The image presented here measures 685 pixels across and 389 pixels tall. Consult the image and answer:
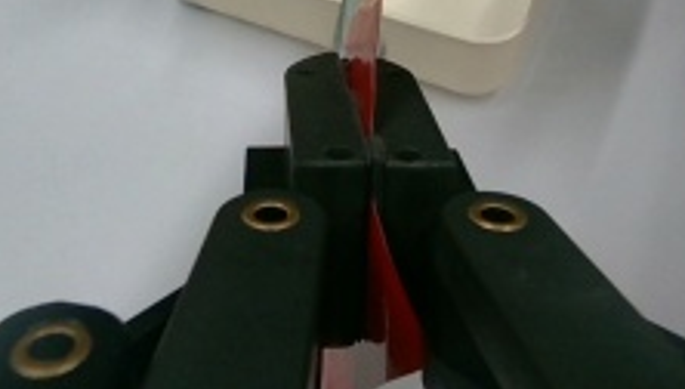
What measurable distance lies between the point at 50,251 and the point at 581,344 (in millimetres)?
304

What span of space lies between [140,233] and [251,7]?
0.14m

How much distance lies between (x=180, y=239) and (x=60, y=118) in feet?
0.36

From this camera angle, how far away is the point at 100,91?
37.3 cm

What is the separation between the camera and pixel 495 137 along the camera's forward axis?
1.136 ft

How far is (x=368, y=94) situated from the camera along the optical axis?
10.4 centimetres

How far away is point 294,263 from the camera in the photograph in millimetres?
70

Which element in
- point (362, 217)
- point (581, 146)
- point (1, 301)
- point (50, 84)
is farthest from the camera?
point (50, 84)

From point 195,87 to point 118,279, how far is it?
0.391 ft

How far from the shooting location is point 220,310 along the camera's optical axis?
63mm

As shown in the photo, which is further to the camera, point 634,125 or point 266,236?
point 634,125

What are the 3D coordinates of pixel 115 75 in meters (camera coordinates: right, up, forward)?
(-0.132, 0.069, 0.378)

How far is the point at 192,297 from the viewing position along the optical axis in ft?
0.21

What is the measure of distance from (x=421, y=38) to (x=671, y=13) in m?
0.17

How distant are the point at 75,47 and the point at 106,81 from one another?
0.124ft

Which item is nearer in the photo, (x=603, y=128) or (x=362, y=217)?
(x=362, y=217)

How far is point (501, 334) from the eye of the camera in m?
0.07

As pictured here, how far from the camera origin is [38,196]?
0.34 m

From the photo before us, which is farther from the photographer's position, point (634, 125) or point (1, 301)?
point (634, 125)

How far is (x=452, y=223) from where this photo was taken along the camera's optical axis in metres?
0.08

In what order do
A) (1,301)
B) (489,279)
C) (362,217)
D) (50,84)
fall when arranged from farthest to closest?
(50,84), (1,301), (362,217), (489,279)

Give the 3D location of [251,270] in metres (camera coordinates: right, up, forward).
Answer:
(-0.009, -0.008, 0.069)

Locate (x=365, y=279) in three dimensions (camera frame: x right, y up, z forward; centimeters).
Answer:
(0.3, -1.1, 9.2)
